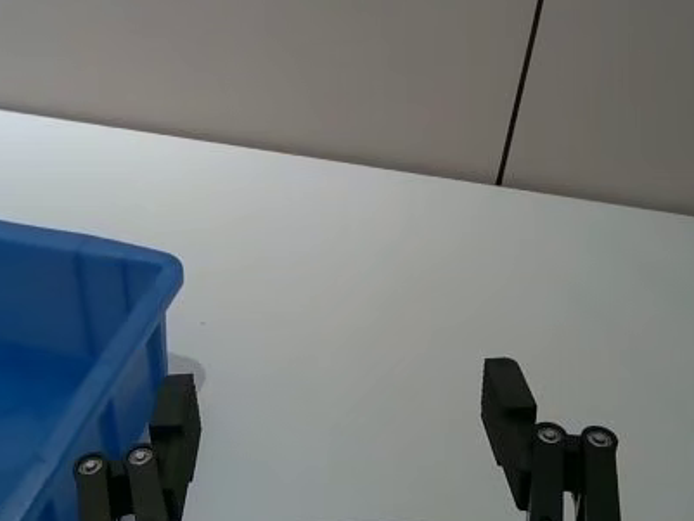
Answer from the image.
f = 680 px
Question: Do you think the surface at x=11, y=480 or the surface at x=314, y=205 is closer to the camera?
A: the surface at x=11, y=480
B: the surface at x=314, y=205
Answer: A

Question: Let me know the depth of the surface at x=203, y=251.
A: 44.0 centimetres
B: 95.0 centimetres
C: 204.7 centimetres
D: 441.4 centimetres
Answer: A

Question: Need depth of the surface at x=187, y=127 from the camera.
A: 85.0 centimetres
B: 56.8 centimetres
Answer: B

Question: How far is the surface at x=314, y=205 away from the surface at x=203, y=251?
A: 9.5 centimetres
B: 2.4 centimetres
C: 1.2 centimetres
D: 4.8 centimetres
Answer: A

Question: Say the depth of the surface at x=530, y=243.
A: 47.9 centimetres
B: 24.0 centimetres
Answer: A

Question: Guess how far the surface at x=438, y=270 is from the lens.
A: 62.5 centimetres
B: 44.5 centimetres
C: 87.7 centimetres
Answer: B

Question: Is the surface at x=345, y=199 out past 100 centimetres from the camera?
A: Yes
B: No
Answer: B

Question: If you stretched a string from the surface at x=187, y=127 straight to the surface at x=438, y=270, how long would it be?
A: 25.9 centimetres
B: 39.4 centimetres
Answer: A

